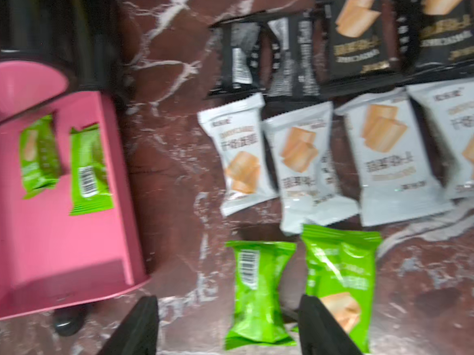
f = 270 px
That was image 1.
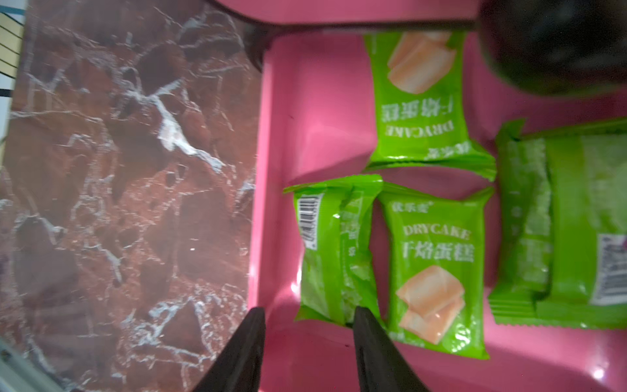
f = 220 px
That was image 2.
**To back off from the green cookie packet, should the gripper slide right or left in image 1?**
Left.

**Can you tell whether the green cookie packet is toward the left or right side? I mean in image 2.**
Right.

